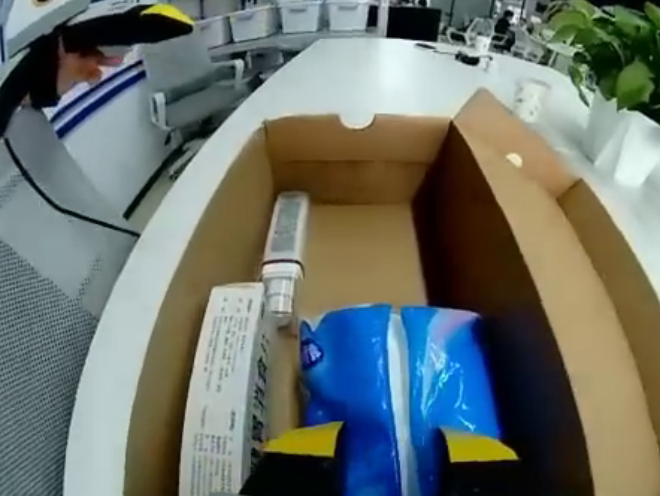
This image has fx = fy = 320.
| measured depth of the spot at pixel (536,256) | 12 centimetres |
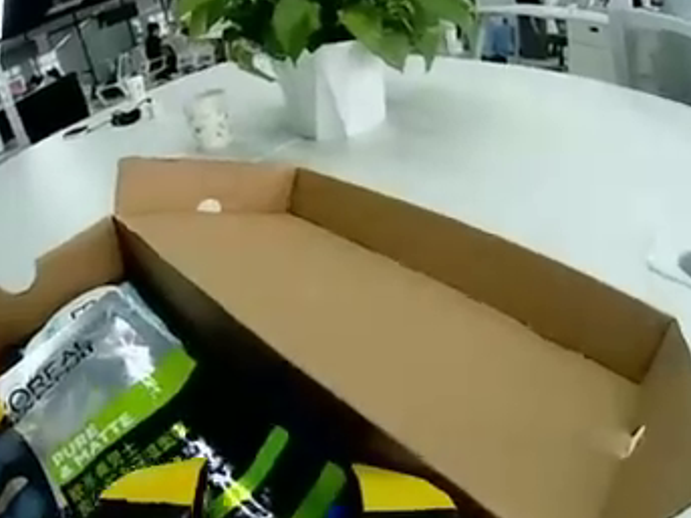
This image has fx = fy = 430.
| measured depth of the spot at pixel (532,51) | 362 centimetres |
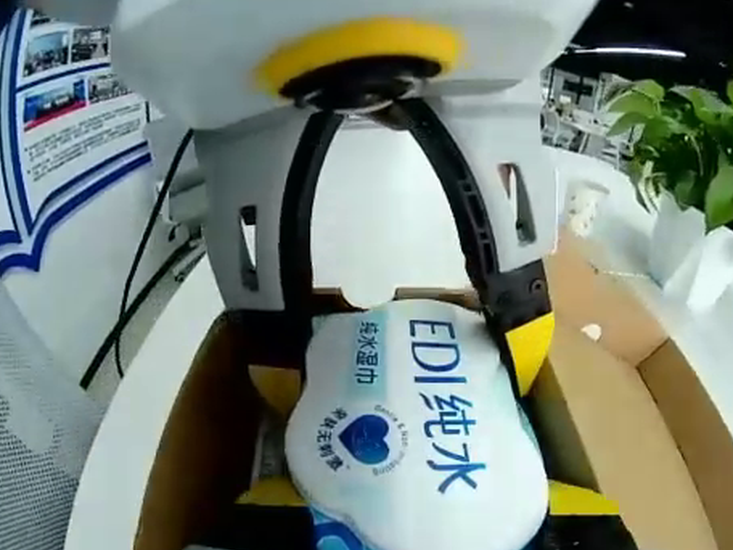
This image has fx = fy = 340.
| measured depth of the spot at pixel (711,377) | 20 centimetres |
